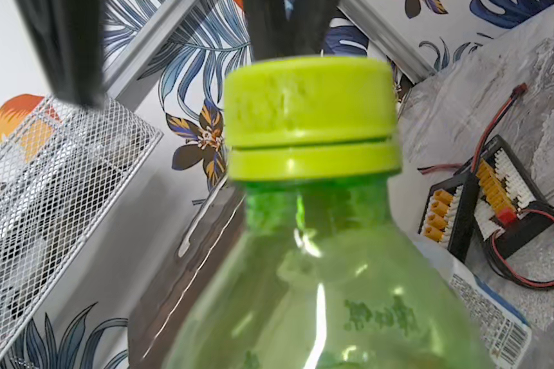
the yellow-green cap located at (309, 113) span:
0.029 m
